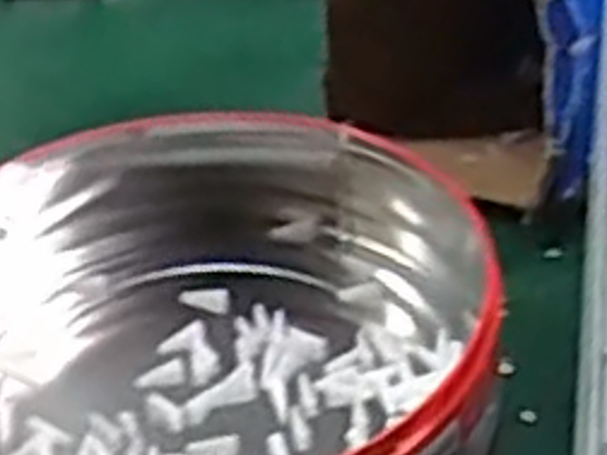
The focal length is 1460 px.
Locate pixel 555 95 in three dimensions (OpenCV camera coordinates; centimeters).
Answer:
(11.0, -5.8, 63.4)

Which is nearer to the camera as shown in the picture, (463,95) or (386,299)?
(386,299)

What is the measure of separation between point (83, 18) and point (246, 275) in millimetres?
282

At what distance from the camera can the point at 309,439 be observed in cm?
58.1

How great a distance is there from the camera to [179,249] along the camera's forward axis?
676 mm

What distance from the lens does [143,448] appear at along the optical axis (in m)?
0.575

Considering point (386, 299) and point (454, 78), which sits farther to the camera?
point (454, 78)

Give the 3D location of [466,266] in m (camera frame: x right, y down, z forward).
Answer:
(0.074, 0.017, 0.663)

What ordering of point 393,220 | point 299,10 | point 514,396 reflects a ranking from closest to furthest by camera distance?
1. point 514,396
2. point 393,220
3. point 299,10

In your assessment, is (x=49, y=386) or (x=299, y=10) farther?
(x=299, y=10)

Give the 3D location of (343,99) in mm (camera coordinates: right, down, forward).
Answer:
(20, -64, 737)

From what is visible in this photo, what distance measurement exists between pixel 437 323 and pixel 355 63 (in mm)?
171

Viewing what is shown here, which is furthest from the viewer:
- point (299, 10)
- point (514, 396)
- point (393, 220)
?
point (299, 10)

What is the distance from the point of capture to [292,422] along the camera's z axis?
58.9 cm

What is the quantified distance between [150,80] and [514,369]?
30.7 cm

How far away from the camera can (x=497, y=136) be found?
2.425ft

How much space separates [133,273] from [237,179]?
0.262 ft

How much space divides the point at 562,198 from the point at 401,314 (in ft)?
0.337

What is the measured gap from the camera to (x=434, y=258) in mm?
661

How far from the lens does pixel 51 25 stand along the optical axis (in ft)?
2.904

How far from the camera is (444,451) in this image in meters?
0.523

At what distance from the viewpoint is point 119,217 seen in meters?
0.694

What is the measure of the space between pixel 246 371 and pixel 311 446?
0.050 metres
